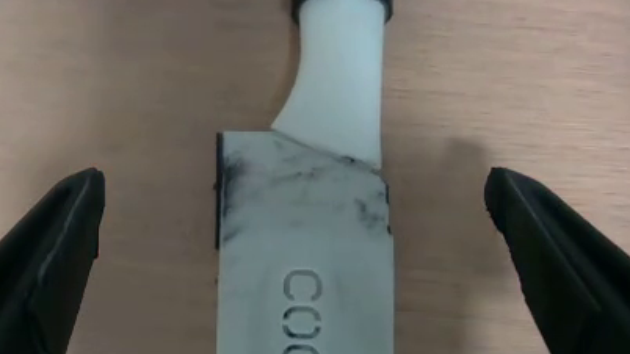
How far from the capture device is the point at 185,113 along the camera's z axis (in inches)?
4.79

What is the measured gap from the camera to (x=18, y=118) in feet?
0.381

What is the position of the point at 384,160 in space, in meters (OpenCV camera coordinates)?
(0.016, -0.004, 0.125)

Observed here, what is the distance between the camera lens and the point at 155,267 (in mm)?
113

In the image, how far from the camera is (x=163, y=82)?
0.403 ft

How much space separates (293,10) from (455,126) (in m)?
0.048

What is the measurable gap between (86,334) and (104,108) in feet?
0.173

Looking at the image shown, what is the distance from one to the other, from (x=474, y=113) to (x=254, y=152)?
5.7 centimetres

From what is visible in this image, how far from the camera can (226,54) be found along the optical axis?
0.126 m

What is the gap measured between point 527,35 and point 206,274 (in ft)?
0.327

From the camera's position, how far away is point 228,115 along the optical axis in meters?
0.122

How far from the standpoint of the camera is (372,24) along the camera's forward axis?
0.121 m

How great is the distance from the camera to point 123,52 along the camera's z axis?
0.123 m

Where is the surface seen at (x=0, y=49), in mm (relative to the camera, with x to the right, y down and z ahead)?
(-77, -32, 119)
